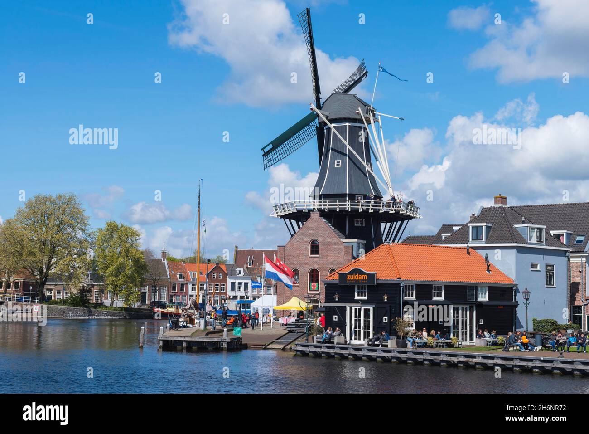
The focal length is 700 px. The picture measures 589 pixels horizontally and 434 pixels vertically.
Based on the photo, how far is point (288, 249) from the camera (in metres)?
65.3

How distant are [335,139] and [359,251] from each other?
36.4ft

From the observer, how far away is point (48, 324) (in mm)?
75438

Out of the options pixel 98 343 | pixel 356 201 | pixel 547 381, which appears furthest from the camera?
pixel 356 201

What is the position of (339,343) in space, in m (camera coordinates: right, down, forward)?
(2.91, 8.21, 45.38)

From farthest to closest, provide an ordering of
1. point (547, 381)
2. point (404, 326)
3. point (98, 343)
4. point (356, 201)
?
1. point (356, 201)
2. point (98, 343)
3. point (404, 326)
4. point (547, 381)

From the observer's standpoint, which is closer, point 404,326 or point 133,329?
point 404,326

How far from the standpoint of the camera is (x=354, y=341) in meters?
45.4

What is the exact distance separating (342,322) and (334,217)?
20.0 m

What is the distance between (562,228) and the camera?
61594 mm

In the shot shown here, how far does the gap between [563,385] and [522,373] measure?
4311mm

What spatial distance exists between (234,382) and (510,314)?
24435mm

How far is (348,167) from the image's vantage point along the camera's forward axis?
6556 centimetres

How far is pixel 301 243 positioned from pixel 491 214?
57.9ft

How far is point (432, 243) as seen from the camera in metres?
69.9

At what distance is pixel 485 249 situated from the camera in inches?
2124

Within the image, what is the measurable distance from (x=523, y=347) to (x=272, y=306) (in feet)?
78.6

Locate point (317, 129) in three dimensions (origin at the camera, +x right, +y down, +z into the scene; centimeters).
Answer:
(229, -871, 6969)

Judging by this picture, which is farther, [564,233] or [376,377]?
[564,233]

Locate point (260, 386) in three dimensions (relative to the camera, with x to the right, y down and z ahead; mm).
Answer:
(-1572, 7767, 32000)

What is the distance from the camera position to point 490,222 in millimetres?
55625

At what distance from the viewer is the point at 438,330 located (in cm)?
4512

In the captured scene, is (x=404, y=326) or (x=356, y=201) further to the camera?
(x=356, y=201)
